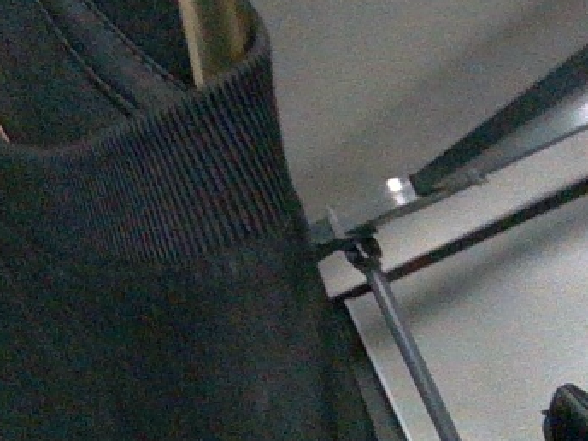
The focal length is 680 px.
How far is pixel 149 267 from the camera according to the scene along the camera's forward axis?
0.354 feet

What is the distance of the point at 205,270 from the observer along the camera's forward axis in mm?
104

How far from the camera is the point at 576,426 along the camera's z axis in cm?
9.9

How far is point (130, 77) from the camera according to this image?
10.9cm

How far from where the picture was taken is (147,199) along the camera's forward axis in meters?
0.104

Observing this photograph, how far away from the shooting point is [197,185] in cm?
10.0

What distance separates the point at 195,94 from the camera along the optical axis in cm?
9.6
